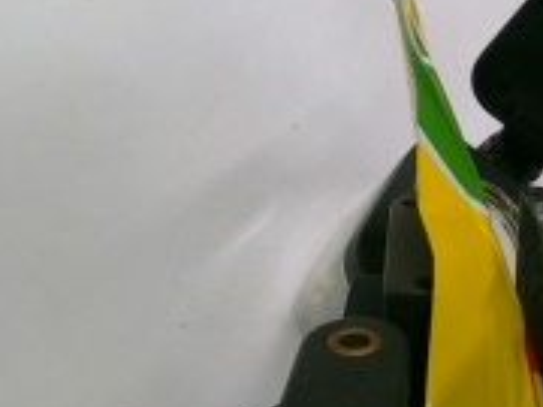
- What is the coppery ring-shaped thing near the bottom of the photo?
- It appears to be a metal insert around a hole in a black part of the gripper.
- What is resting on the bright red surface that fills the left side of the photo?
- The surface on the left is not red but a plain whitish grey, with only a few faint specks and a streak of light on it.
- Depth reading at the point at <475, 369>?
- Around 7.9 cm
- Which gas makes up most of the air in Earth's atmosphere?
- Nitrogen makes up most of it, at about 78 percent.
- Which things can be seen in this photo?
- Black gripper parts, a glossy yellow and green packet or wrapper, a clear transparent item and a pale surface are in view.
